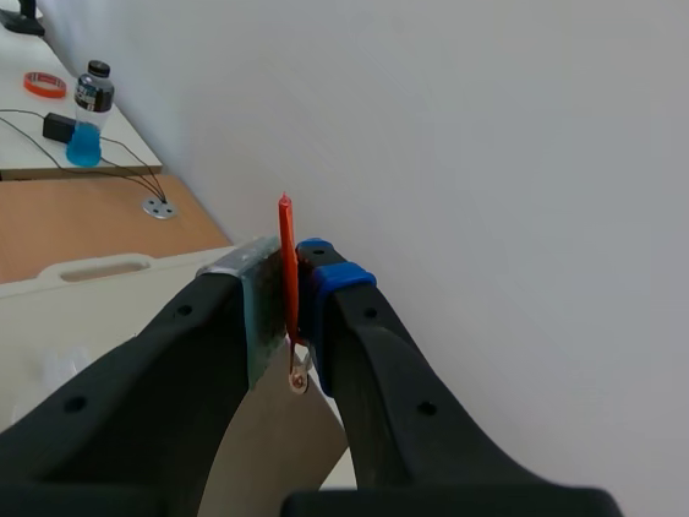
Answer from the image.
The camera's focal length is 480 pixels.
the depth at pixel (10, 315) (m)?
~0.459 meters
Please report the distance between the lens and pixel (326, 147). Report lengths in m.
~0.826 meters
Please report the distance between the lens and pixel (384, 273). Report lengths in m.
~0.793 meters
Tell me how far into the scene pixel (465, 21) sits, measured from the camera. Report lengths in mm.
~631 millimeters
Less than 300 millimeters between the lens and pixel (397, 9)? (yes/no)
No
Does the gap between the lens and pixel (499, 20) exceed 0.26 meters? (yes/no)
Yes
